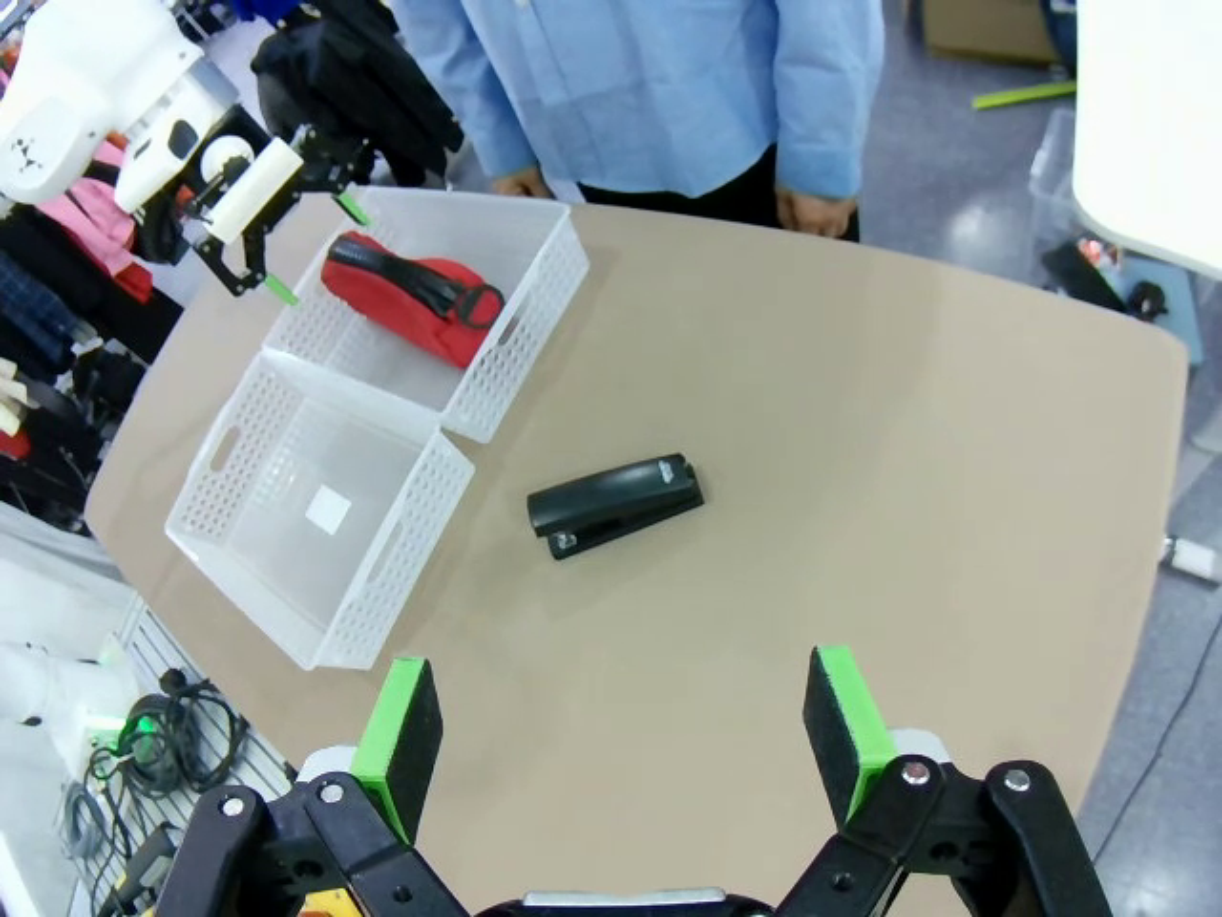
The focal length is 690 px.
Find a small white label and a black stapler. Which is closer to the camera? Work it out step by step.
Small white label: pixel (329, 507), depth ≈ 61.9 cm
Black stapler: pixel (583, 514), depth ≈ 46.4 cm
Depths: 46.4 < 61.9
Closer to the camera: black stapler
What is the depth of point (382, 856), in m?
0.082
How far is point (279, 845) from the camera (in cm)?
8.4
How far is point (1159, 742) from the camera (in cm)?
92.3
